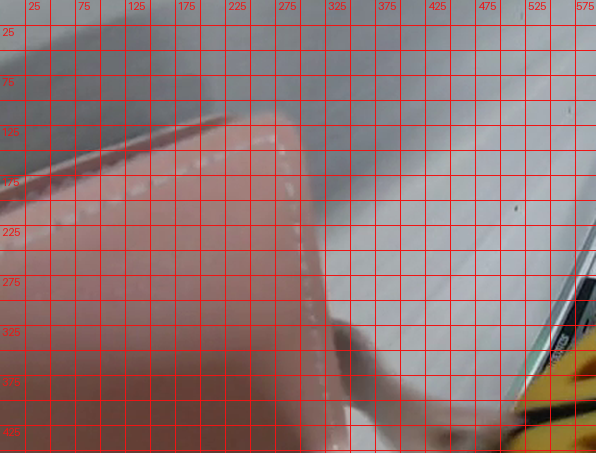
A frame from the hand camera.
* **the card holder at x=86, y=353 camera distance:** 6.1 cm.
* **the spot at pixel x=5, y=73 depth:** 7.8 cm.
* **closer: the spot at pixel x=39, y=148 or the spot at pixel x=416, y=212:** The spot at pixel x=39, y=148.
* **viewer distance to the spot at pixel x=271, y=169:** 7.7 cm.
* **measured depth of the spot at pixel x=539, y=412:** 7.9 cm.
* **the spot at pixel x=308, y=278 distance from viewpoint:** 8.5 cm.
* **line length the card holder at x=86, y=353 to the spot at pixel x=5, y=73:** 4.5 cm.
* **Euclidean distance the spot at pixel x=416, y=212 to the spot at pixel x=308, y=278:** 10.2 cm.
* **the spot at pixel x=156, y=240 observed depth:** 6.6 cm.
